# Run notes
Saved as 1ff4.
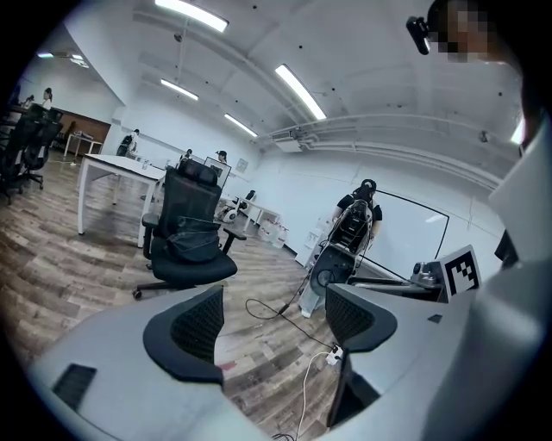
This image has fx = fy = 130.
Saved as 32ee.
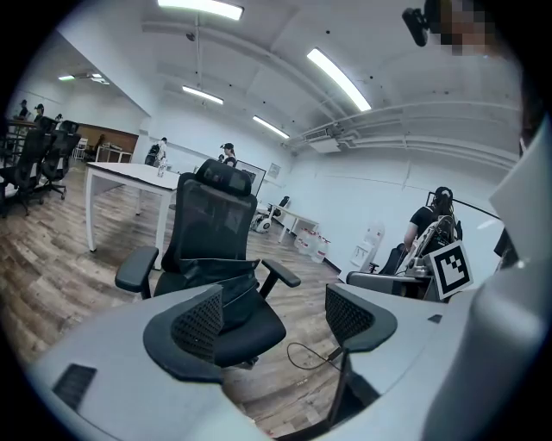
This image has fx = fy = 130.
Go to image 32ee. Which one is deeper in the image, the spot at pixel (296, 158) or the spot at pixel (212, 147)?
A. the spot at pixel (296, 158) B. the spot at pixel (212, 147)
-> A. the spot at pixel (296, 158)
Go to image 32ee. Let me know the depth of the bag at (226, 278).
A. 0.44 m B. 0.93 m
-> A. 0.44 m
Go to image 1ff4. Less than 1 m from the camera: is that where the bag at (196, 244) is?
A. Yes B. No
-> A. Yes
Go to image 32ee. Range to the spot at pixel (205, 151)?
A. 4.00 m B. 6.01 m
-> A. 4.00 m
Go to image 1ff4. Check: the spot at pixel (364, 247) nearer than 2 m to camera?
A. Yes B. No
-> A. Yes
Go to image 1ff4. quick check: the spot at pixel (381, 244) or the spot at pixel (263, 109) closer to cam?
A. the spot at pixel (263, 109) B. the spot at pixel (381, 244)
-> B. the spot at pixel (381, 244)
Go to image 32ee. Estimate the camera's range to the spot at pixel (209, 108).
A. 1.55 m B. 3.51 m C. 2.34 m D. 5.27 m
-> B. 3.51 m
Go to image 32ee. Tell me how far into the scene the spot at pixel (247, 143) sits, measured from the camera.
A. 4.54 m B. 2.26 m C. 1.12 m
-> A. 4.54 m
